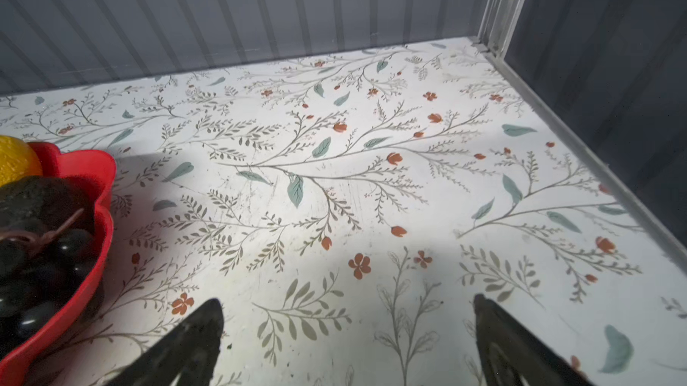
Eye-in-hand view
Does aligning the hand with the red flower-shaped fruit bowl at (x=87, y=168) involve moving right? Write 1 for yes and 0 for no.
0
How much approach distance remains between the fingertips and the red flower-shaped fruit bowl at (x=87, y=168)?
0.129 metres
